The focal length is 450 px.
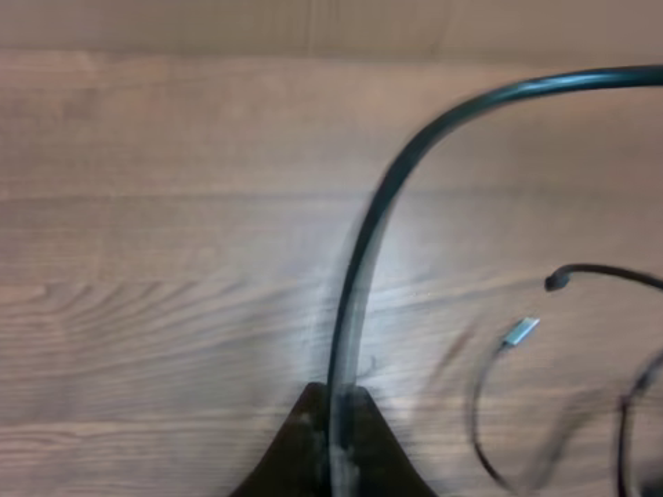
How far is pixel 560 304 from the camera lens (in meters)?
0.468

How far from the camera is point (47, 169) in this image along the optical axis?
454mm

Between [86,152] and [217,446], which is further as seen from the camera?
[86,152]

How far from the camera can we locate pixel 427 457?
63mm

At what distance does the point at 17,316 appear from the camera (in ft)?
1.374

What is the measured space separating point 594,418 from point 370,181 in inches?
13.17

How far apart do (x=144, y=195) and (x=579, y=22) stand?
1.625ft

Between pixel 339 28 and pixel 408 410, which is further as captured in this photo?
pixel 339 28

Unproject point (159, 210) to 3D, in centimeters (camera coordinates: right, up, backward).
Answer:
(-17.2, 3.8, -45.4)

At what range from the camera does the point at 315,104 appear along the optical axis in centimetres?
49.7

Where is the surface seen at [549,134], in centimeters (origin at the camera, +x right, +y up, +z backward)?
(25.4, 13.3, -51.5)

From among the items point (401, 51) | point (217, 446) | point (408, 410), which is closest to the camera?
point (408, 410)

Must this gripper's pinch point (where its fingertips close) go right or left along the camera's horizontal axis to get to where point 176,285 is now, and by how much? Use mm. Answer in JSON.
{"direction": "left", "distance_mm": 152}

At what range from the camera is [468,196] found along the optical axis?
48.8 centimetres

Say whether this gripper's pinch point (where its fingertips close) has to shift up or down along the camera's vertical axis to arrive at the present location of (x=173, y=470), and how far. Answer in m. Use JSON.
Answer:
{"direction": "down", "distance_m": 0.164}

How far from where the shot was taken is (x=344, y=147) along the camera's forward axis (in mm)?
488

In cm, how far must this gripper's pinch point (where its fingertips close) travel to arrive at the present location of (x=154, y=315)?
37.7

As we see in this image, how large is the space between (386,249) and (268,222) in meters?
0.124

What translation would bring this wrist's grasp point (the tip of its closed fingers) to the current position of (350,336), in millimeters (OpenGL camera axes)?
(17, -52, -346)

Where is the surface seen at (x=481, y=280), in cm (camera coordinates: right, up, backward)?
(15.7, -3.4, -46.7)

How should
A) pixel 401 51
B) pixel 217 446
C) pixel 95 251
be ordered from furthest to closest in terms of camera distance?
pixel 401 51 > pixel 95 251 > pixel 217 446

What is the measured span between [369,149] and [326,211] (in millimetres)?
86

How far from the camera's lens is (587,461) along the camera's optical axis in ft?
1.422

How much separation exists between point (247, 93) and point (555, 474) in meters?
0.503

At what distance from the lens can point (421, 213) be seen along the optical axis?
0.478 metres

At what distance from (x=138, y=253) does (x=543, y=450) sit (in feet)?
1.450

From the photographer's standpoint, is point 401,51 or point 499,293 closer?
point 499,293
